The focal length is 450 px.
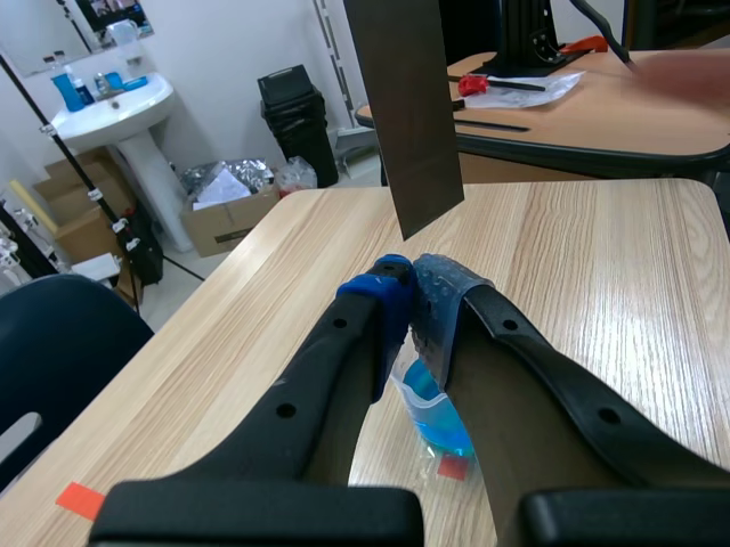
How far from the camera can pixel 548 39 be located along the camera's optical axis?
3.041 feet

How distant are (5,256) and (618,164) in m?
1.707

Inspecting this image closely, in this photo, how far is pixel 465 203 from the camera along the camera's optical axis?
60.6cm

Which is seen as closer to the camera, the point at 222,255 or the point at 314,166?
the point at 222,255

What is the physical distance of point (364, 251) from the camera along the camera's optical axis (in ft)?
1.892

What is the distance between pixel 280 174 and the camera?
2279 mm

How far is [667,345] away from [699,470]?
1.205ft

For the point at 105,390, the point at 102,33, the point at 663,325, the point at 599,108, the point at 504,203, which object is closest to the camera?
the point at 663,325

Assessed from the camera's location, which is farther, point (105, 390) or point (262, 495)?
point (105, 390)

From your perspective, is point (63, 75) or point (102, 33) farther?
point (102, 33)

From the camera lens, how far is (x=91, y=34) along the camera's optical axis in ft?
7.867

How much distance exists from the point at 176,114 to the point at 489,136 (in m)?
2.091

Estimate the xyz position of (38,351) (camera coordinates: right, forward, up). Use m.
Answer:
(-0.435, 0.585, -0.093)

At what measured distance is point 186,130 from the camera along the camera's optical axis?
7.731 feet

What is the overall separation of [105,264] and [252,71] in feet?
3.912

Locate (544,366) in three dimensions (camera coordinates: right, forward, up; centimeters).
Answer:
(3.1, 7.9, -1.5)

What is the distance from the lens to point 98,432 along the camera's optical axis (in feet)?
1.459

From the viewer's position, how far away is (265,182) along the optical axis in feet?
7.108

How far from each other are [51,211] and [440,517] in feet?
7.903

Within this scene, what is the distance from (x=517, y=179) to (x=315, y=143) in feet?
5.924

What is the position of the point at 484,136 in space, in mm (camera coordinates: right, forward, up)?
(185, 716, 233)

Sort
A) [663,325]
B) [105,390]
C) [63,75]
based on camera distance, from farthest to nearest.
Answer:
[63,75] → [105,390] → [663,325]

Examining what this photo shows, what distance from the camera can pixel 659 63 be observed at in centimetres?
78.3
